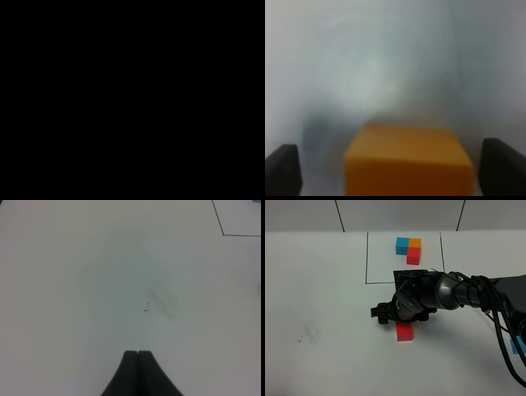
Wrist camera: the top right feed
The orange cube at <409, 163> lies roughly 3.0 centimeters from the fingertips.
